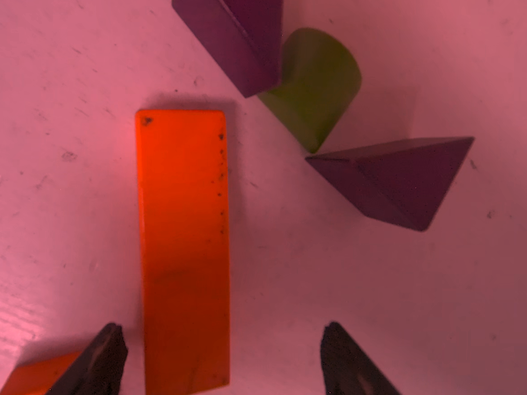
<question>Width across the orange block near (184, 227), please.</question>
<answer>Approx. 1.1 in.</answer>
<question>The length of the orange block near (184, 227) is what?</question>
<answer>Approx. 3.5 in.</answer>
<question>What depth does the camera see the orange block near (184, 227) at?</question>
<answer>Approx. 3.9 in.</answer>
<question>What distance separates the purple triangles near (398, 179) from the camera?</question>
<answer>Approx. 4.2 in.</answer>
